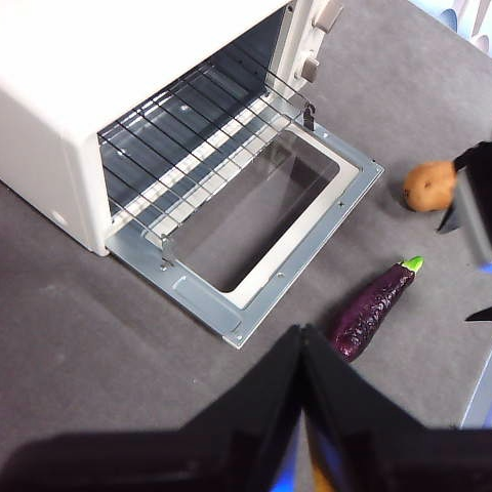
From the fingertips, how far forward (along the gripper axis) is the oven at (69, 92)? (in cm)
The oven at (69, 92): 22.2 cm.

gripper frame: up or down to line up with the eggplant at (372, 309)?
Go down.

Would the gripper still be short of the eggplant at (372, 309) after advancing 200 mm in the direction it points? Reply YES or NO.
YES

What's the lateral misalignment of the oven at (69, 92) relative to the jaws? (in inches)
That's 6.1 in to the left.

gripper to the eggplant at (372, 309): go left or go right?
It's right for the eggplant at (372, 309).

